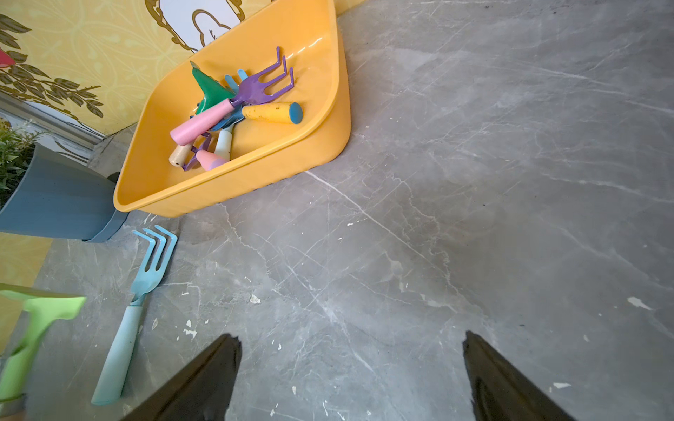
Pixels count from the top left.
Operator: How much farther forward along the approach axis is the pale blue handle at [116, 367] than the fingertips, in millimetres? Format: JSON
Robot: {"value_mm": 123}
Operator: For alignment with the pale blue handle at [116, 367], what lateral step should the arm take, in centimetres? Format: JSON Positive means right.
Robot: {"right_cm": -29.1}
